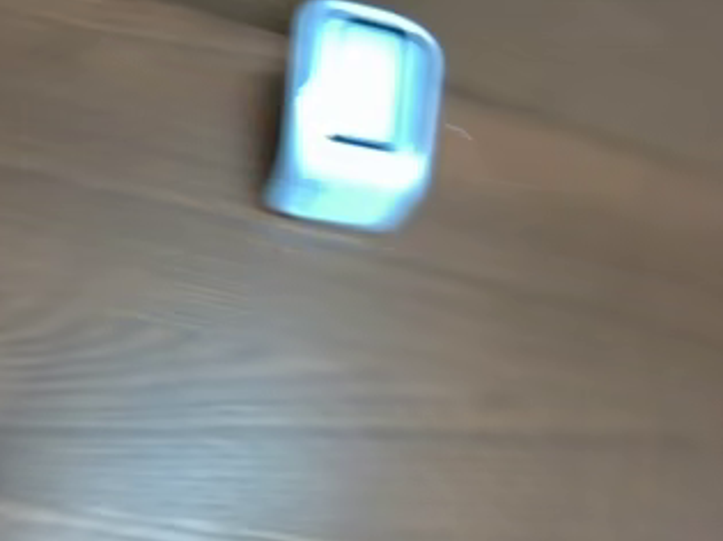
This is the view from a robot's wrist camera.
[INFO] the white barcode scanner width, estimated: 10.5 cm
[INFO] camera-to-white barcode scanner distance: 48.4 cm
